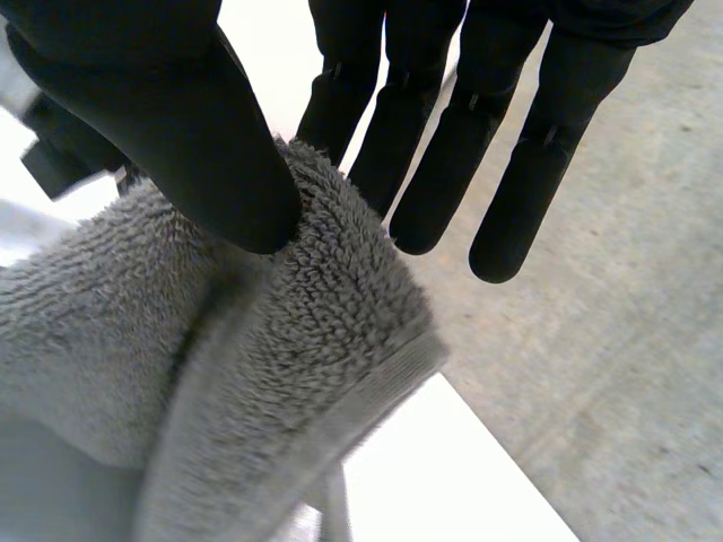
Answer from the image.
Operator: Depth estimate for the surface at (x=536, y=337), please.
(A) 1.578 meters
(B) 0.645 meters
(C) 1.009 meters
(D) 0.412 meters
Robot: B
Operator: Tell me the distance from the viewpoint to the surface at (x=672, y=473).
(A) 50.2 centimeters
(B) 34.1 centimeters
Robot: A
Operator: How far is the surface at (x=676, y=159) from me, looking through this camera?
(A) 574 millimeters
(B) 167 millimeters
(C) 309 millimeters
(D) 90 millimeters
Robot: A
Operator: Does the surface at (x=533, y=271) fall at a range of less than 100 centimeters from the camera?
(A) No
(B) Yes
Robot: B
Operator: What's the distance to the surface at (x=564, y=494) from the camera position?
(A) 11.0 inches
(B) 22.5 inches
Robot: B
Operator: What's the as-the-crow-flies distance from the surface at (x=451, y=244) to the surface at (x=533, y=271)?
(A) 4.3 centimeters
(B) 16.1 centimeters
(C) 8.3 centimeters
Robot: B
